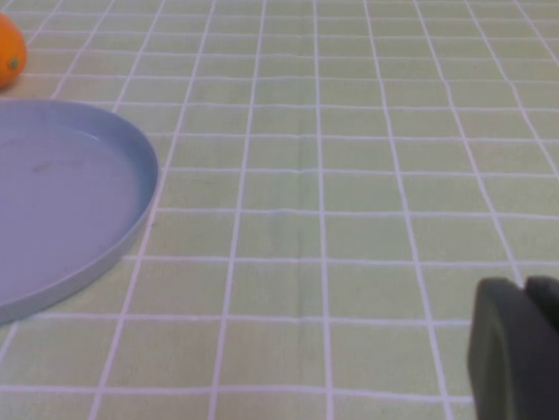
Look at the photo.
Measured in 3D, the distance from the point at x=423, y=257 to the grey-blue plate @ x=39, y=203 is 23.8cm.
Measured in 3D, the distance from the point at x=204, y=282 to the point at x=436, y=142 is 21.5cm.
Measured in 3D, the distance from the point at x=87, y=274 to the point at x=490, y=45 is 44.4cm.
